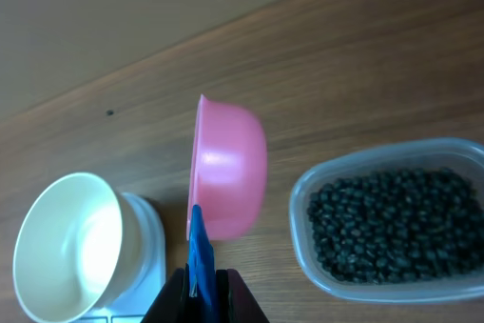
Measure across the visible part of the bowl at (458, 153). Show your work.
Actual size ≈ 12.4 cm
Edges: (401, 143), (401, 302)
Apparent size = 302 − 143 = 159 px
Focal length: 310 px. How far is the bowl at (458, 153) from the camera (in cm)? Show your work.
Distance from the camera = focal length × actual size ÷ apparent size = 310 × 12.4 ÷ 159 = 24.2 cm
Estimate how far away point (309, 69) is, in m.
0.396
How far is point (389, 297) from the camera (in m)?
0.229
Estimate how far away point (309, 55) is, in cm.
40.2
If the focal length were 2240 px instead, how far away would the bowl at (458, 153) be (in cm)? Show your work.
Distance from the camera = focal length × actual size ÷ apparent size = 2240 × 12.4 ÷ 159 = 174.7 cm
